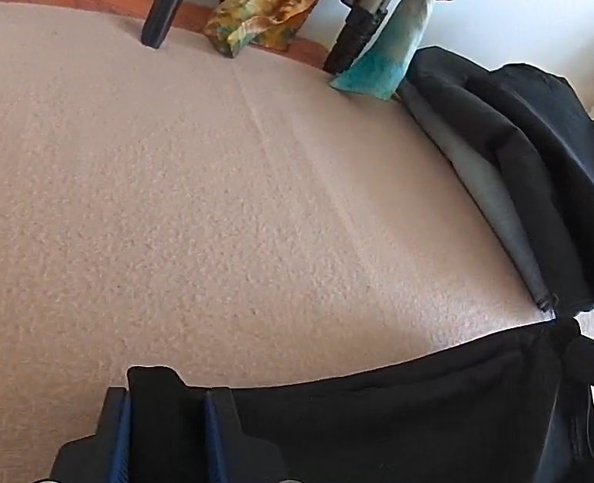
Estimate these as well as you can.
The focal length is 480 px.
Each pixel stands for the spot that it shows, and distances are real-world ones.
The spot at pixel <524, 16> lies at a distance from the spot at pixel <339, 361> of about fifty-six centimetres.
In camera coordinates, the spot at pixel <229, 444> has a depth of nine centimetres.
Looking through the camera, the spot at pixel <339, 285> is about twenty-two centimetres away.
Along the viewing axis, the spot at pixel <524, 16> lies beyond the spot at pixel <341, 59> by fourteen centimetres.
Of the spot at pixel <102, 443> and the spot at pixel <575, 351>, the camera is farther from the spot at pixel <575, 351>.
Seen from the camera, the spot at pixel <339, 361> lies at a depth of nineteen centimetres.
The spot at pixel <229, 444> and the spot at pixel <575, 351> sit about twenty centimetres from each other.
